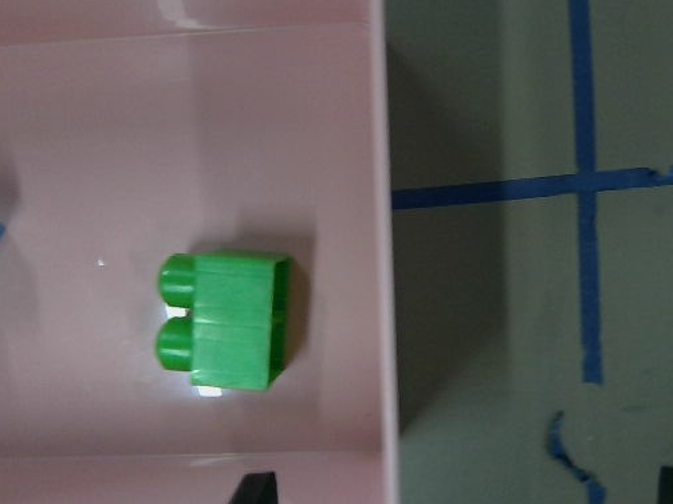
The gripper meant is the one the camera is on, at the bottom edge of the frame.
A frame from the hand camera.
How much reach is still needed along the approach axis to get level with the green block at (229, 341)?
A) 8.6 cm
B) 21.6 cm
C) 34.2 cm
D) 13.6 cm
D)
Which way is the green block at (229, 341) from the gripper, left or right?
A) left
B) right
A)
